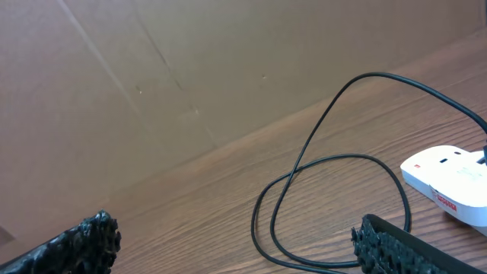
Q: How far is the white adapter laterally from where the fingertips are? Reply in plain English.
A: My estimate is 19.0 centimeters right.
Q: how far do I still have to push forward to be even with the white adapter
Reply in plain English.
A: Roughly 10.8 centimeters.
